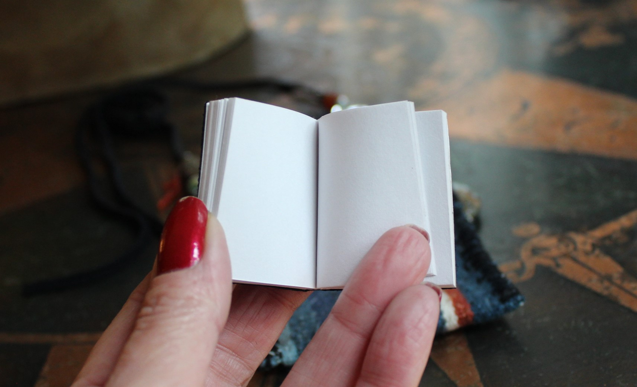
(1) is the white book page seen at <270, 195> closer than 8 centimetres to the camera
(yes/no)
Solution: no
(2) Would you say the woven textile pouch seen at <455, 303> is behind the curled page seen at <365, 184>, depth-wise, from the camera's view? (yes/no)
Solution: yes
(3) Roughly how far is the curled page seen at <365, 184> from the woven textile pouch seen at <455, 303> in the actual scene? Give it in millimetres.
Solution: about 46 millimetres
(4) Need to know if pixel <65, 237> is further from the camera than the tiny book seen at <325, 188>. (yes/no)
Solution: yes
